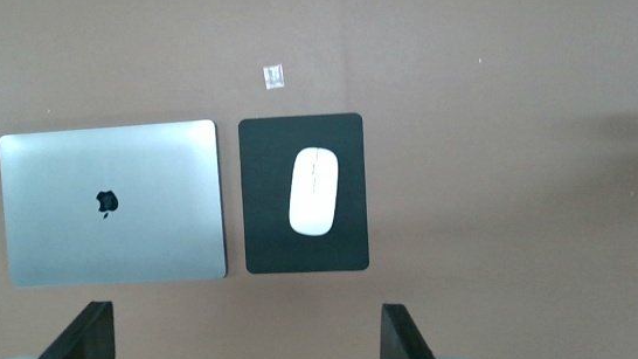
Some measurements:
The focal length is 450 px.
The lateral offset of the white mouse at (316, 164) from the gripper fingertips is 2.4 in right.
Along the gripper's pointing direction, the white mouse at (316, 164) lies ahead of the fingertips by 16.8 in.
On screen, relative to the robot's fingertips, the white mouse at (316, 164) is higher.
